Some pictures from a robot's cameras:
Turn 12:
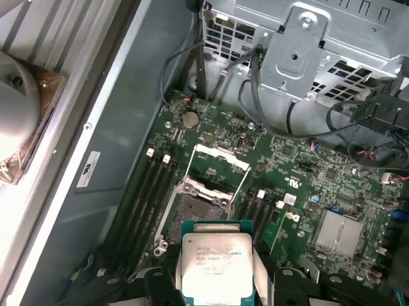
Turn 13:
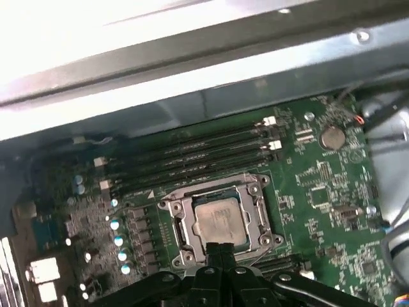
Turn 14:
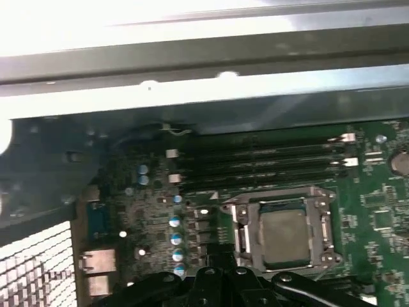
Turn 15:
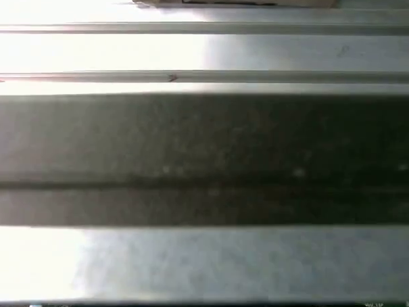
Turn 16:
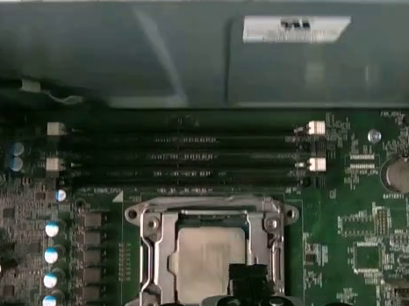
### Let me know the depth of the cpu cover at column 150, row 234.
20.5 cm

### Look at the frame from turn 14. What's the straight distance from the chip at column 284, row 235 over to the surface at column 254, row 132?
9.0 cm

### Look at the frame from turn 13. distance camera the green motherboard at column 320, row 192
22.7 cm

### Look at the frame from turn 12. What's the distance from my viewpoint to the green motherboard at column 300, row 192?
30.0 cm

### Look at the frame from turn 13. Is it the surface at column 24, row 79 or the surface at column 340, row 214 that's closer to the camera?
the surface at column 24, row 79

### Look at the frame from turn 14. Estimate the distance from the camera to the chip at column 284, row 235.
21.3 cm

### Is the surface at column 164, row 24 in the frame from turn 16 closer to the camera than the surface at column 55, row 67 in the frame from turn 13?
no

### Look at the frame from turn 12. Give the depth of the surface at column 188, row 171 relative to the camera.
30.6 cm

